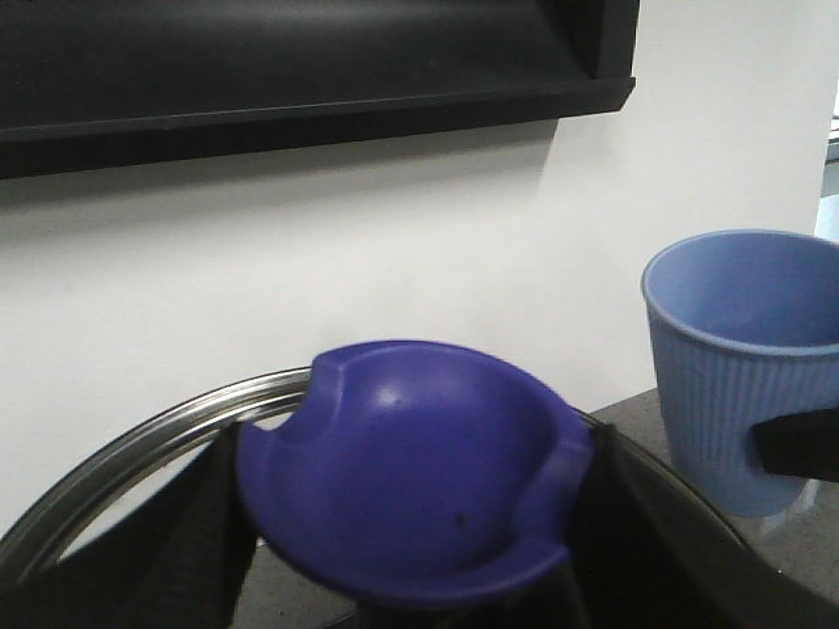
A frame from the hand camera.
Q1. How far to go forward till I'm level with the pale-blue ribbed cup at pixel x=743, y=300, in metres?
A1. 0.166

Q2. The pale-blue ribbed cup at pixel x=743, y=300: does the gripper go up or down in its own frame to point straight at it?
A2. down

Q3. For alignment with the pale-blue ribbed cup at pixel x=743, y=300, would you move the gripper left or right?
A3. right

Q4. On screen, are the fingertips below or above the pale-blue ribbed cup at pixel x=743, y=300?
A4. below

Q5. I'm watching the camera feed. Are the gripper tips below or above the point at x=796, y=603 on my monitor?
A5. above

